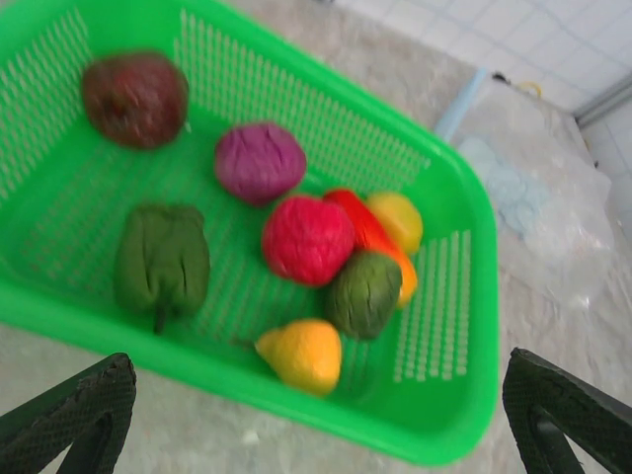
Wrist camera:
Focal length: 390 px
Depth to the yellow-orange pear at x=304, y=354, please. Use cm.
Answer: About 26.0 cm.
I need the actual distance from the green pepper at x=160, y=261 to the yellow-orange pear at x=304, y=354, not the on-screen one. Use cm.
Answer: About 11.1 cm.
Roughly how far is pixel x=293, y=104 from pixel x=260, y=372 in the actual scene, in cm?
Answer: About 22.2 cm.
Does the green pepper at x=160, y=261 or pixel x=509, y=192 sit farther from the camera?
Answer: Pixel x=509, y=192.
What is the depth value of pixel x=578, y=399, in cm?
Answer: About 6.9 cm.
depth of pixel x=293, y=104
Use cm.
Answer: About 33.4 cm.
Along the viewing direction, how far away is pixel x=50, y=260, in cm?
Answer: About 26.1 cm.
Estimate the true distance between pixel x=578, y=399 and pixel x=535, y=367. Use cm.
Answer: About 1.3 cm.
